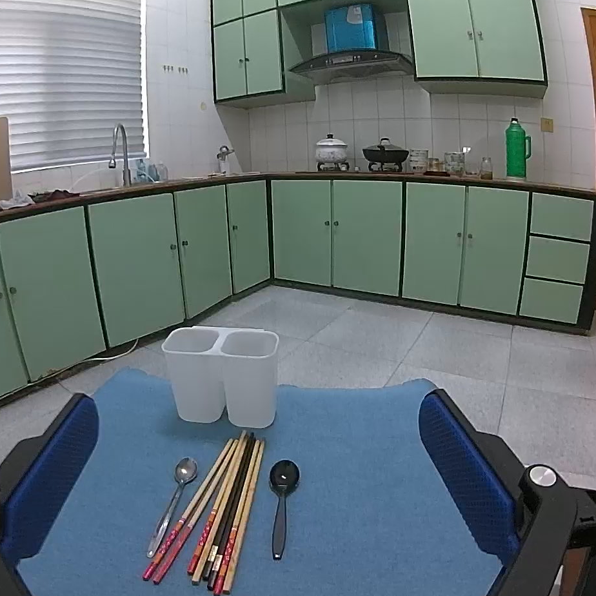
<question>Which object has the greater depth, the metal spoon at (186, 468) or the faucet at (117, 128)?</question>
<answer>The faucet.</answer>
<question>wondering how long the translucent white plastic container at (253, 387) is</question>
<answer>13.7 centimeters.</answer>
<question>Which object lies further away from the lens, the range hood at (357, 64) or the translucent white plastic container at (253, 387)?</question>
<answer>The range hood.</answer>
